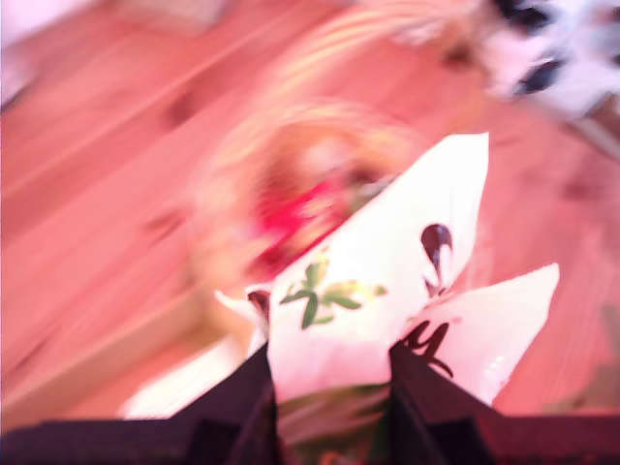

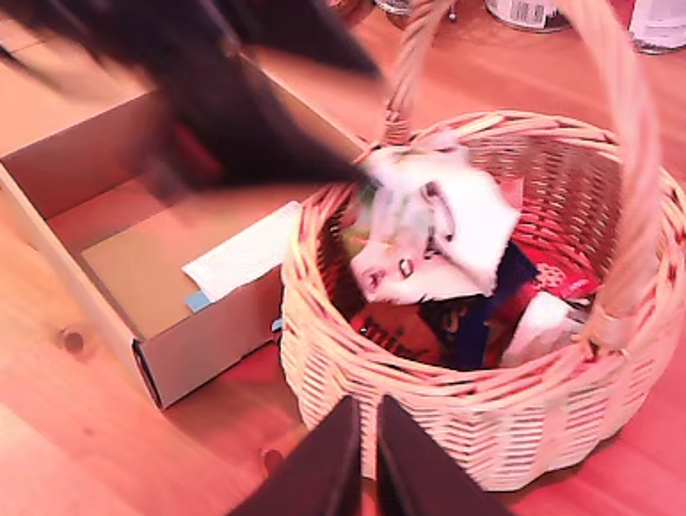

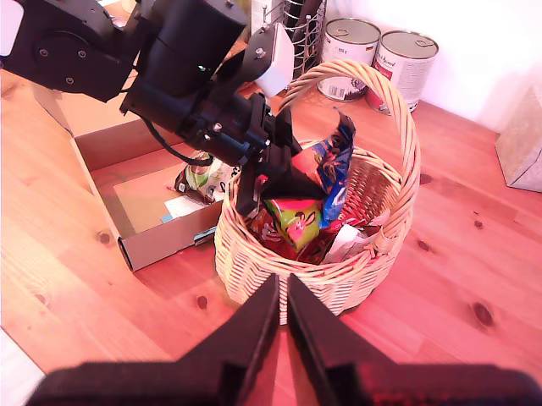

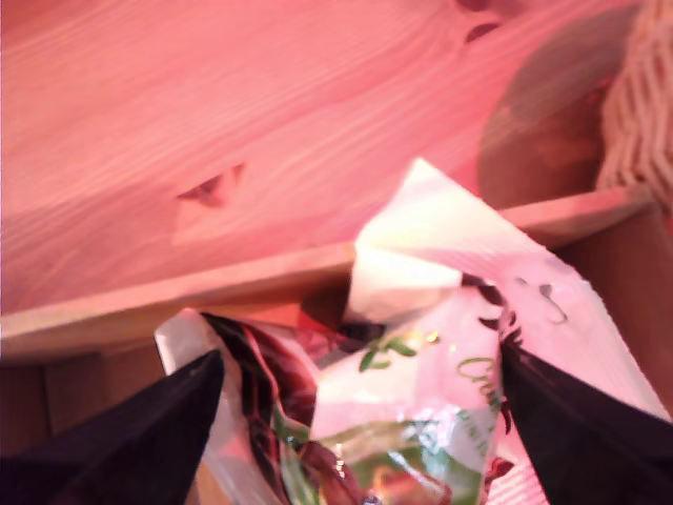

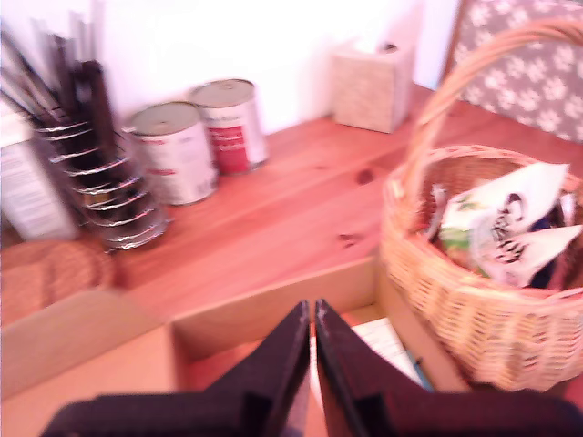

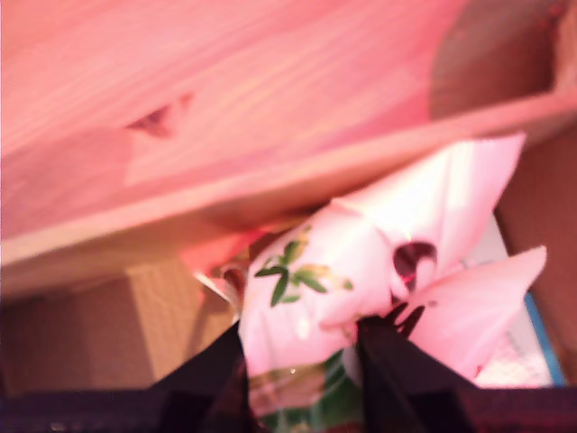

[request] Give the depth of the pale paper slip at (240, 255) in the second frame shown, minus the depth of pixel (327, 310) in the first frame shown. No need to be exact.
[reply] 44 cm
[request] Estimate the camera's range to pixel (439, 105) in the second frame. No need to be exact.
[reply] 67 cm
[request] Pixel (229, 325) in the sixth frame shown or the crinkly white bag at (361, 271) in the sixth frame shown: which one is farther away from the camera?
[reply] Pixel (229, 325) in the sixth frame shown
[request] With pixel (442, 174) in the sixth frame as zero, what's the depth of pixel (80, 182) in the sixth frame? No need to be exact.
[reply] 5 cm
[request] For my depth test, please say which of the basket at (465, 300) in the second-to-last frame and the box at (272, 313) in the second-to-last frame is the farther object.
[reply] The box
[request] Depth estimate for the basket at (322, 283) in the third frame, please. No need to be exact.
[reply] 33 cm
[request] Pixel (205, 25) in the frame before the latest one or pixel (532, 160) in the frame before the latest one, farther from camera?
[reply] Pixel (205, 25) in the frame before the latest one
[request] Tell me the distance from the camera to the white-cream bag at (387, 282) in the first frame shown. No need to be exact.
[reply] 11 cm
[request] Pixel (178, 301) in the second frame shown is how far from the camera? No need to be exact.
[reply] 53 cm
